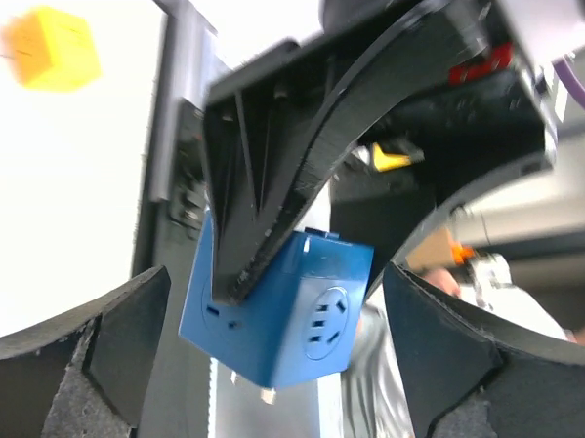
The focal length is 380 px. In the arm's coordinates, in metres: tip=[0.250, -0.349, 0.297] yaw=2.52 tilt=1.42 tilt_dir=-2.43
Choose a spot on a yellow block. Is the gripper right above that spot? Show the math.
Yellow block: at (50, 43)
Going straight down, the gripper lands at: (273, 270)
Offset right in the image ≈ -0.022 m
Offset up in the image ≈ 0.251 m
Image right, in the arm's axes = (cos(yaw), sin(yaw)) = (cos(2.52), sin(2.52)) = (-0.813, 0.582)
Image up, in the arm's axes = (-sin(yaw), cos(yaw)) = (-0.582, -0.813)
Move = offset right × image right + offset up × image up = -0.022 × (-0.813, 0.582) + 0.251 × (-0.582, -0.813) = (-0.128, -0.217) m
New position = tip + move = (0.250, -0.349) + (-0.128, -0.217) = (0.122, -0.566) m
Distance to move = √((-0.128)² + (-0.217)²) = 0.252 m
Lined up (within 0.02 m)? 0.252 ≥ 0.02, so no
